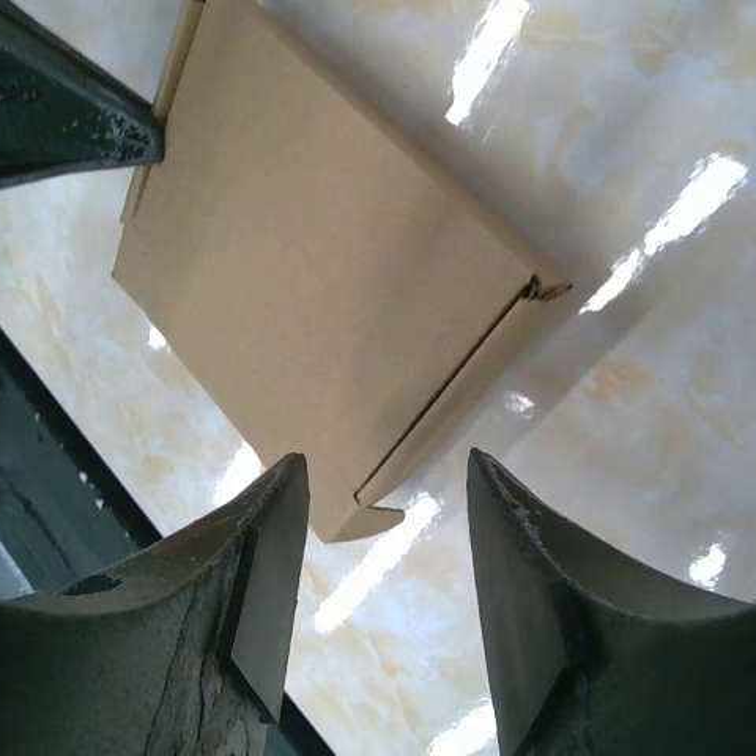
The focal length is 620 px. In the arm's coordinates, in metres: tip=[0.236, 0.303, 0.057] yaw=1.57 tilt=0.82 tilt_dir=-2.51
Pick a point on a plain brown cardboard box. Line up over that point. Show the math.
Plain brown cardboard box: at (345, 300)
Spot straight below the gripper: (420, 447)
Offset right in the picture ≈ -0.023 m
Offset up in the picture ≈ 0.037 m
Picture right, in the arm's axes = (cos(yaw), sin(yaw)) = (cos(1.57), sin(1.57)) = (0.001, 1.000)
Picture up, in the arm's axes = (-sin(yaw), cos(yaw)) = (-1.000, 0.001)
Move = offset right × picture right + offset up × picture up = -0.023 × (0.001, 1.000) + 0.037 × (-1.000, 0.001) = (-0.037, -0.023) m
Target = tip + move = (0.236, 0.303) + (-0.037, -0.023) = (0.199, 0.280) m
Distance to move = √((-0.037)² + (-0.023)²) = 0.044 m
Lined up before moving (within 0.02 m)? 0.044 ≥ 0.02, so no
